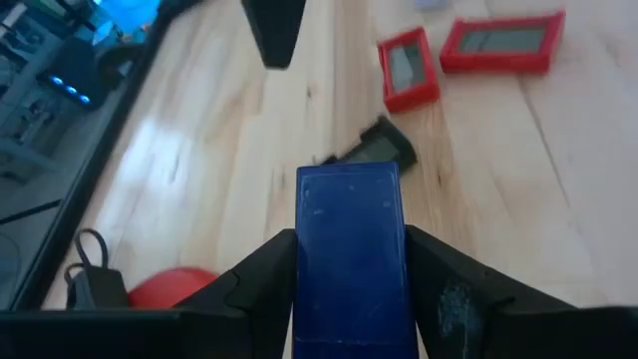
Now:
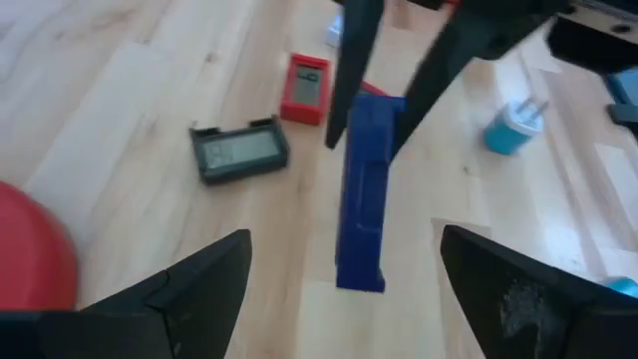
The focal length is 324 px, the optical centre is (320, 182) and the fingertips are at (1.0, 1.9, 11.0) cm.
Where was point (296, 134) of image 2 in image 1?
[413, 122]
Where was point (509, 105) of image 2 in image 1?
out of view
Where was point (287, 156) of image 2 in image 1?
[413, 150]
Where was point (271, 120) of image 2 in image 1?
[379, 123]
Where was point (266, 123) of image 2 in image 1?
[376, 129]
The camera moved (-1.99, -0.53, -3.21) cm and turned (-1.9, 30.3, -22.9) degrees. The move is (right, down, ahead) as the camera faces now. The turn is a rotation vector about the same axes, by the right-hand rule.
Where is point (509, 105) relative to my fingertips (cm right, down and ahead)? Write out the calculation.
In image 1: out of view, so can't triangulate
Depth ≈ 26.1 cm
Right of the camera ≈ 15.4 cm
Down from the camera ≈ -6.3 cm
From the fingertips = (right, down, depth) - fingertips = (15.4, -6.3, 26.1) - (1.0, 1.9, 11.0) = (14.4, -8.2, 15.1) cm
If I closed now, would that point be between the fingertips? no
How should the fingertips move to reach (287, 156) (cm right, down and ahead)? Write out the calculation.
In image 1: (413, 150)
Lens distortion: small
Without the rotation = (413, 150) rotated by (1.9, -30.3, 22.9) degrees = (249, 144)
Disparity in x = 249 - 287 = -38 px
Pixels from centre = 249 - 320 = -71 px
Depth = (focal length * move right - pixels from centre * move ahead) / disparity = (324 * (-1.99) - (-71) * (-3.21)) / (-38) = (-644.76 - 227.91) / (-38) = -872.67 / (-38) = 23.0 cm
Right of the camera = (x - centre x) * depth / focal length = (287 - 320) * 23.0 / 324 = -2.3 cm
Down from the camera = (y - centre y) * depth / focal length = (156 - 182) * 23.0 / 324 = -1.8 cm
From the fingertips = (right, down, depth) - fingertips = (-2.3, -1.8, 23.0) - (1.0, 1.9, 11.0) = (-3.3, -3.7, 12.0) cm
If I closed now, would that point be between the fingertips? no
